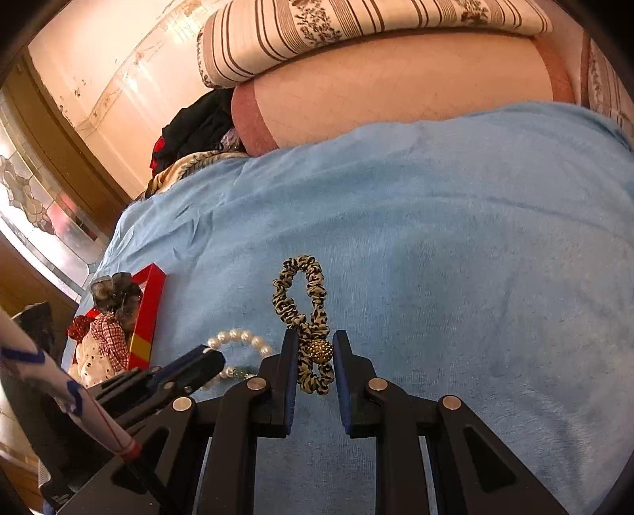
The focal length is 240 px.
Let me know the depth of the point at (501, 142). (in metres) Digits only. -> 0.213
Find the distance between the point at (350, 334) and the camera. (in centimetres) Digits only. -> 16.5
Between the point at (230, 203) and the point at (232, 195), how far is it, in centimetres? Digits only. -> 5.3
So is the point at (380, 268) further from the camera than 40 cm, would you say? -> No.
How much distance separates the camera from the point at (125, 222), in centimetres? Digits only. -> 55.8
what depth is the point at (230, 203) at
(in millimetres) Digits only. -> 325
